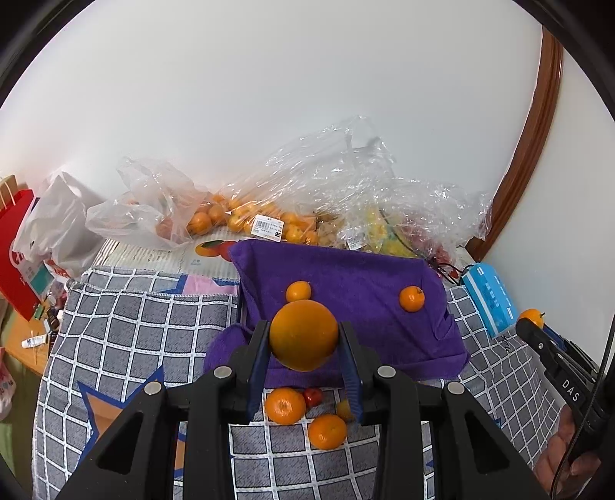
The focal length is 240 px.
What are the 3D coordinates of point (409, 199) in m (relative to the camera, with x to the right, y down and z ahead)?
(0.189, -0.122, 0.382)

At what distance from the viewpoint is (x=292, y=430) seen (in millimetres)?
209

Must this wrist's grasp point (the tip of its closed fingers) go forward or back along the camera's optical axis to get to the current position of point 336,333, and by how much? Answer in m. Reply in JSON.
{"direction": "back", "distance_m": 0.025}

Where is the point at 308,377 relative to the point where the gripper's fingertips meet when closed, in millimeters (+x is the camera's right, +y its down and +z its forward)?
(5, 81, 100)

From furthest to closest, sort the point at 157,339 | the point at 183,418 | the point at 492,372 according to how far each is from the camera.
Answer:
the point at 492,372, the point at 157,339, the point at 183,418

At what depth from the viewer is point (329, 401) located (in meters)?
0.241

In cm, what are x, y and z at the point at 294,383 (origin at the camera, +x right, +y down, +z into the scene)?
(-1.0, 12.4, 23.2)

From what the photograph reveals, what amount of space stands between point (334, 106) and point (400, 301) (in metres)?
0.362

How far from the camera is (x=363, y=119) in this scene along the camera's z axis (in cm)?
37.6

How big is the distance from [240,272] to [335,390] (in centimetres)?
18.8

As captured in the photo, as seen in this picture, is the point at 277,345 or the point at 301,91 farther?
the point at 301,91

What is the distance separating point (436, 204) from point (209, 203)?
1.309 ft

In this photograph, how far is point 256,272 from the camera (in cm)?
34.3

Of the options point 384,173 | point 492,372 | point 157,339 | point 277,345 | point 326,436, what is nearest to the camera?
point 277,345

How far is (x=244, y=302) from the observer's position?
29.2cm

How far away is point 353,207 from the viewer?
1.375 feet

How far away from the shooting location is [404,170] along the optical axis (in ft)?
1.503

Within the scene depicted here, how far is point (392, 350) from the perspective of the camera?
30.4cm

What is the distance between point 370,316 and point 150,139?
0.511m

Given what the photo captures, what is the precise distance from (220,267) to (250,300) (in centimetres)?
9.5

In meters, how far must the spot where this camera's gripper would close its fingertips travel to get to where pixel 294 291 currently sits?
0.181

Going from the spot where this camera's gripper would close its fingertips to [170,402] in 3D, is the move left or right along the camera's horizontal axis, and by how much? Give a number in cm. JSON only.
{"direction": "left", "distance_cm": 4.4}

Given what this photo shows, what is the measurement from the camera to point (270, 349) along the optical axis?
106 mm

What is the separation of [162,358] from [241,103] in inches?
16.15

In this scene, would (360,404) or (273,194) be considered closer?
(360,404)

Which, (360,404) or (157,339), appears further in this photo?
(157,339)

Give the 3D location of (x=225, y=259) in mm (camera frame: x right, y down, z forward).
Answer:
(-125, -13, 366)
